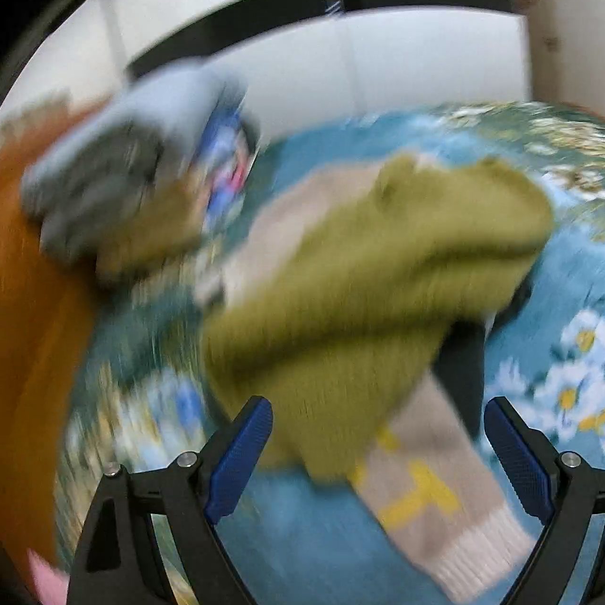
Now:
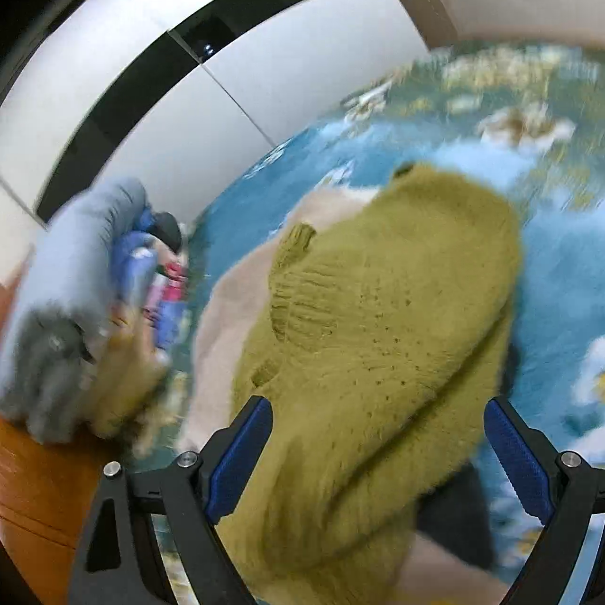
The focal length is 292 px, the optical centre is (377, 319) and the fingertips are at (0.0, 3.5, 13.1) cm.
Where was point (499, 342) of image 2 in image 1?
[518, 270]
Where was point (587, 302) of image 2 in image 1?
[582, 288]
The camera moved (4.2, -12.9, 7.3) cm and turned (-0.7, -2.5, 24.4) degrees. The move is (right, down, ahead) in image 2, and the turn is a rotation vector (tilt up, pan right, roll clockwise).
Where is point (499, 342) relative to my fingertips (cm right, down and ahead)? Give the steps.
Same point in image 1: (518, 270)
Lens distortion: too large to triangulate
Estimated depth ~ 17.6 cm
Right of the camera ~ 7.9 cm
Down from the camera ~ 1.5 cm
Offset = (right, down, depth) - fingertips = (7.9, 1.5, 17.6) - (0.0, 3.5, 13.1) = (7.9, -2.0, 4.5) cm
Between the fingers? no
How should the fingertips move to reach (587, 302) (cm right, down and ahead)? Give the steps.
Same point in image 1: (582, 288)
Lens distortion: too large to triangulate
Estimated depth ~ 20.4 cm
Right of the camera ~ 18.1 cm
Down from the camera ~ -1.5 cm
Offset = (right, down, depth) - fingertips = (18.1, -1.5, 20.4) - (0.0, 3.5, 13.1) = (18.1, -5.0, 7.3) cm
Between the fingers? no
